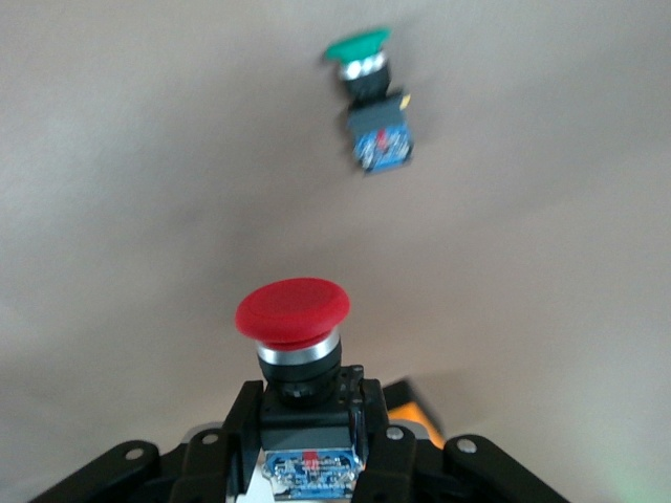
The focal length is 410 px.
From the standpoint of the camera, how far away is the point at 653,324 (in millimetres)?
350

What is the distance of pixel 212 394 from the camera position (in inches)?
15.76

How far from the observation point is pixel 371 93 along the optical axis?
9.45 inches

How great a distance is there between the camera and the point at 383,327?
356 mm

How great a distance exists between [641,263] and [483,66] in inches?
8.15

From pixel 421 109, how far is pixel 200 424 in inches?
14.71

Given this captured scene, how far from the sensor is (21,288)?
34.3 cm

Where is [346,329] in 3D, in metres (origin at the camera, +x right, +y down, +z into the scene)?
(0.007, 0.067, 0.358)

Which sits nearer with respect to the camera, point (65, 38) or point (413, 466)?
point (413, 466)

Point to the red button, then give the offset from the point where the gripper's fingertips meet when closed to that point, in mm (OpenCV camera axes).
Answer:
(297, 344), offset (-3, -30, -30)

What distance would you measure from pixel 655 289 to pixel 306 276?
289 millimetres

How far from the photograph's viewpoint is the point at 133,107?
0.886 ft

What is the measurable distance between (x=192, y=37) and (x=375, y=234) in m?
0.18

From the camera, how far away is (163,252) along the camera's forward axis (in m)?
0.32

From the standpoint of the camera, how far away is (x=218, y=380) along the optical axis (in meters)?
0.39

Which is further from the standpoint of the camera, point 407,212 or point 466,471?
point 407,212

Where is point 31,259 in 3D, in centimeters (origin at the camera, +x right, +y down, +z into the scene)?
(-25.0, 0.5, 32.9)

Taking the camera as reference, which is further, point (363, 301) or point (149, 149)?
point (363, 301)
